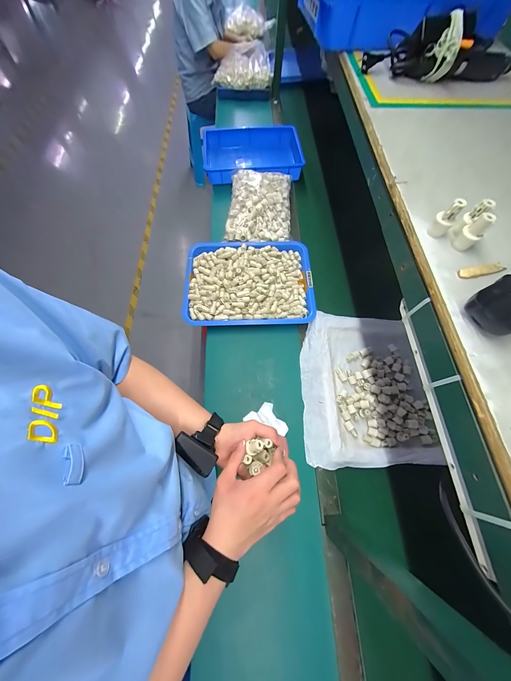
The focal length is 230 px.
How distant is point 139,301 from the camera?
2.096m

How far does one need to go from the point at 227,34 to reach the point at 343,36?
1997mm

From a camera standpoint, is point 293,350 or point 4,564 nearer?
point 4,564

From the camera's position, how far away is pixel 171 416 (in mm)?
368

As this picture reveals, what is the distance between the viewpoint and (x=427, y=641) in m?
0.244

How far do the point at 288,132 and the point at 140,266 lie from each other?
4.324ft

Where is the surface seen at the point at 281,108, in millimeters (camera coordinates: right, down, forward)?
(149, -1352, 1351)

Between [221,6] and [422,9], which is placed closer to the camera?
[422,9]

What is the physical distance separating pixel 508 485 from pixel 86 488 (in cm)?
35.6

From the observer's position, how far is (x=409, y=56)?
44.3 centimetres

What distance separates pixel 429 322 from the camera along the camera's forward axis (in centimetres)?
30.6

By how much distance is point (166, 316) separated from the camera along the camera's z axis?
57.49 inches

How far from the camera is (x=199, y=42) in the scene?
1716 mm

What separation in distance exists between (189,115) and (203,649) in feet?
9.380

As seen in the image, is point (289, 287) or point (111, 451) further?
point (289, 287)

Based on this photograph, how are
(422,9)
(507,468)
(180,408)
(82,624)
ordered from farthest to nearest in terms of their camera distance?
(422,9)
(180,408)
(507,468)
(82,624)

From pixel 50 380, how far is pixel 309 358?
1.988 feet

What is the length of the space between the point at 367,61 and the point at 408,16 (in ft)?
0.484

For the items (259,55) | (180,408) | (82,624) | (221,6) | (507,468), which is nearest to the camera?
(82,624)

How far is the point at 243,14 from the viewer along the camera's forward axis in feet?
5.388

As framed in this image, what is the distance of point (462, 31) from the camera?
1.367 ft

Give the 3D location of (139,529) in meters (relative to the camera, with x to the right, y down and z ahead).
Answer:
(-0.117, 0.192, 0.235)

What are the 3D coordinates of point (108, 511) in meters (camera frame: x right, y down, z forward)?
(-0.125, 0.146, 0.198)
